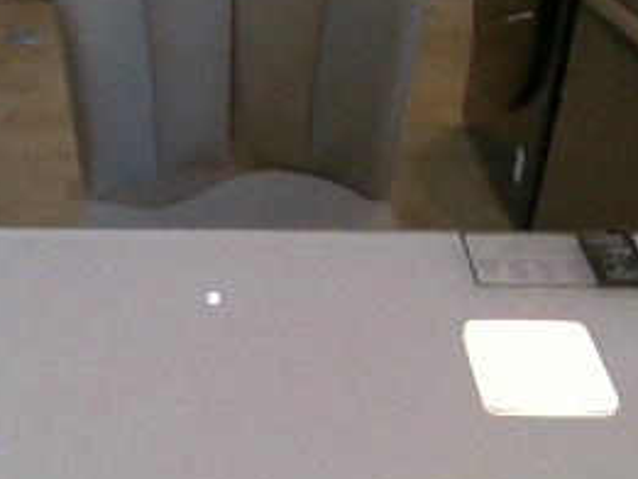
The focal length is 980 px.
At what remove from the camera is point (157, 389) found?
0.639m

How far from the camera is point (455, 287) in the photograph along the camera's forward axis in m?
0.770

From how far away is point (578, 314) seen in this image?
2.461 feet

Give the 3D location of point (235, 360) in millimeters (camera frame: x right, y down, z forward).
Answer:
(-58, 84, 674)

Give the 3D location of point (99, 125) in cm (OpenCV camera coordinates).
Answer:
(-30.2, -15.6, 131.6)

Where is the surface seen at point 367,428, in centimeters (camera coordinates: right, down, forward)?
(3.0, 12.0, 62.5)

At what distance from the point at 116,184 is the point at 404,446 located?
0.871 m

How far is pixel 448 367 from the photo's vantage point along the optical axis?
0.685 metres

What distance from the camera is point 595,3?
1728 mm

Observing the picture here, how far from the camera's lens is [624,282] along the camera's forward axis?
782mm

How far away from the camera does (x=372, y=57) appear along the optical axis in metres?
1.285

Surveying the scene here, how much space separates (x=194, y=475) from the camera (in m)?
0.576

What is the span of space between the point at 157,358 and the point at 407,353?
174 millimetres

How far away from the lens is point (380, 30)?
125.6 cm
